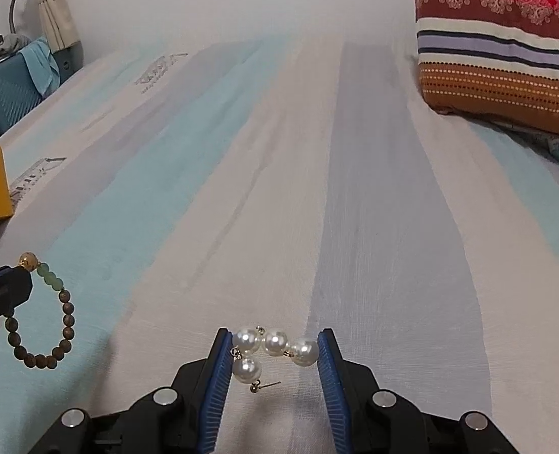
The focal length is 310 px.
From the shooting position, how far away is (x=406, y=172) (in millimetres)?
393

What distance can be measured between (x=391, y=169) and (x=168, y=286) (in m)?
0.312

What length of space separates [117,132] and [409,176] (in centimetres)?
52.4

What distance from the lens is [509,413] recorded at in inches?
6.08

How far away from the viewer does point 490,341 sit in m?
0.202

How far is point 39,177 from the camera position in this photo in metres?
0.442

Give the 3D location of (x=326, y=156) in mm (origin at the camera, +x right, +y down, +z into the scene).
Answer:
(64, -98, 421)

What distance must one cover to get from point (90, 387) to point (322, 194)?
300 millimetres

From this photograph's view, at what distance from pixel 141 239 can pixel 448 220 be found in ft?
1.098

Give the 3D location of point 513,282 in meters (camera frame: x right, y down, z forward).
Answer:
(0.235, 0.049, 0.245)

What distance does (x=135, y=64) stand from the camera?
0.871 m

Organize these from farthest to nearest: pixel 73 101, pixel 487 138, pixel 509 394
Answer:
1. pixel 73 101
2. pixel 487 138
3. pixel 509 394

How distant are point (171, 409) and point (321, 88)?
67.2 cm

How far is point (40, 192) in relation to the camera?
0.400 m

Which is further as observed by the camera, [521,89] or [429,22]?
[429,22]

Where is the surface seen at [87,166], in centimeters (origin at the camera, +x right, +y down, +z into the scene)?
(-31.6, -10.9, 44.2)

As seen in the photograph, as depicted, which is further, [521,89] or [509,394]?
[521,89]

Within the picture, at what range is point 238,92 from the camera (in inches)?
24.54

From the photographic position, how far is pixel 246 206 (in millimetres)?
336

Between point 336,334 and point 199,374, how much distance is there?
153mm

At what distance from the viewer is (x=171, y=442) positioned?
0.057 meters

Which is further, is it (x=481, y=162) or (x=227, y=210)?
(x=481, y=162)

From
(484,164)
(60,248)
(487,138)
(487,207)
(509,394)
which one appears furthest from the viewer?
(487,138)
